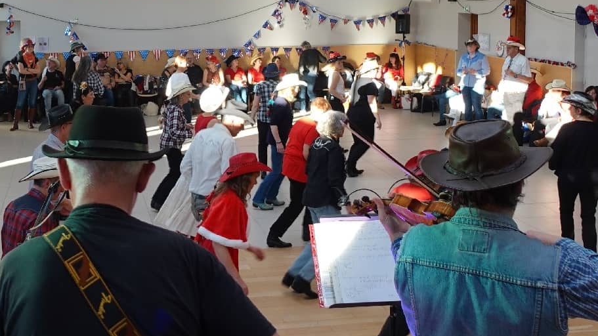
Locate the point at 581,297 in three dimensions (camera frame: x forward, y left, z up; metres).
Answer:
(2.21, -0.71, -0.32)

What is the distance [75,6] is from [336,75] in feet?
27.9

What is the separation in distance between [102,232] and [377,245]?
2.31 m

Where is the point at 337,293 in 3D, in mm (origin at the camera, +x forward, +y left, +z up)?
(3737, -163, -525)

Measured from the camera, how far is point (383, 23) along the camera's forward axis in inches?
736

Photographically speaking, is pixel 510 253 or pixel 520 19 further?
pixel 520 19

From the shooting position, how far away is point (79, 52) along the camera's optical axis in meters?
16.6

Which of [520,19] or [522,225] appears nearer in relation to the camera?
[522,225]

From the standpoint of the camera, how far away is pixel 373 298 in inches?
146

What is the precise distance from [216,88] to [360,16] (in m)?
11.9

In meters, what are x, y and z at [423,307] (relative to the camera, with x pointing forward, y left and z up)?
(2.41, -0.34, -0.38)

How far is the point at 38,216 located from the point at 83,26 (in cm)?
1395

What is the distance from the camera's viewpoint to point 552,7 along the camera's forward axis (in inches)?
538

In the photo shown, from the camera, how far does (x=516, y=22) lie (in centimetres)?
1451

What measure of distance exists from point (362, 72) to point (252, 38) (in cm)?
781

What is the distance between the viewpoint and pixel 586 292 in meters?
2.21

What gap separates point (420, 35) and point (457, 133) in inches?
644

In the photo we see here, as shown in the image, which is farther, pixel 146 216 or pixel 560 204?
pixel 146 216

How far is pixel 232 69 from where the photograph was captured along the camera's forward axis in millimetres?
17460

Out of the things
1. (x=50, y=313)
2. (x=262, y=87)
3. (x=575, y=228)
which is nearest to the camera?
(x=50, y=313)

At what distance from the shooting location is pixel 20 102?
1582cm

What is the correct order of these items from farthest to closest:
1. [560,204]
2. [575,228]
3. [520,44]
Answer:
[520,44] → [575,228] → [560,204]

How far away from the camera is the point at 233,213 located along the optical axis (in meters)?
4.65
